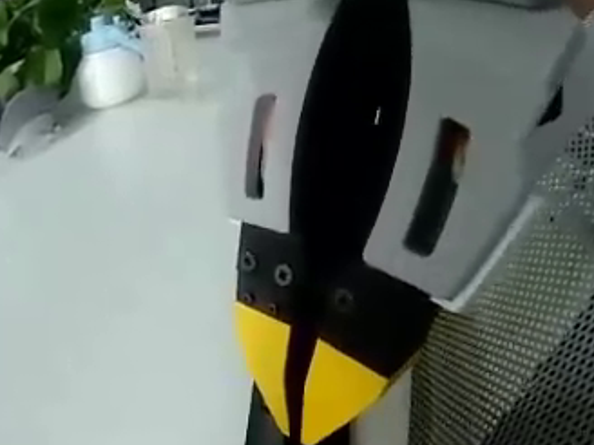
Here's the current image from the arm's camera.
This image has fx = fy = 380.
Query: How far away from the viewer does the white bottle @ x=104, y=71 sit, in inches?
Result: 19.9 inches
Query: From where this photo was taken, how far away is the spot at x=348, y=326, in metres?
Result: 0.099 metres
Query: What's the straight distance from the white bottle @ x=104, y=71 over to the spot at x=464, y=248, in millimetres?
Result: 595 millimetres
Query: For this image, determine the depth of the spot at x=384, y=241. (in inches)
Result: 3.5 inches
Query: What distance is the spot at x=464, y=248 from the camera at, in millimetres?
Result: 75 millimetres
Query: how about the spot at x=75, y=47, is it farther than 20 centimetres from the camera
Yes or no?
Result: Yes
